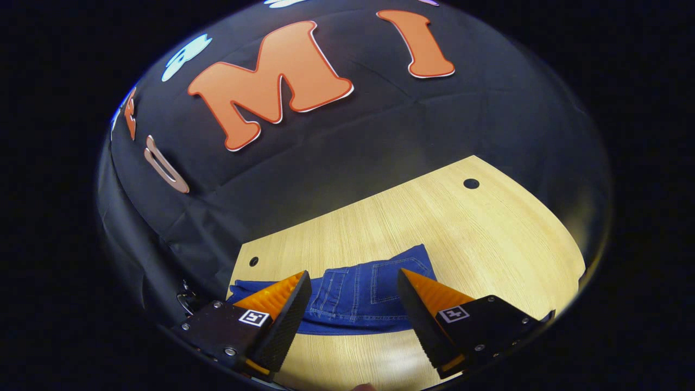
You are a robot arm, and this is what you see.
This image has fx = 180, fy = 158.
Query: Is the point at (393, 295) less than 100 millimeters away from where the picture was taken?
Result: No.
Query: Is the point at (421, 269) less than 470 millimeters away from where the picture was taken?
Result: Yes.
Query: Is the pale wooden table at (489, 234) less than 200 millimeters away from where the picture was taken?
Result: No.
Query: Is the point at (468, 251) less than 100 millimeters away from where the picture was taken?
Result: No.
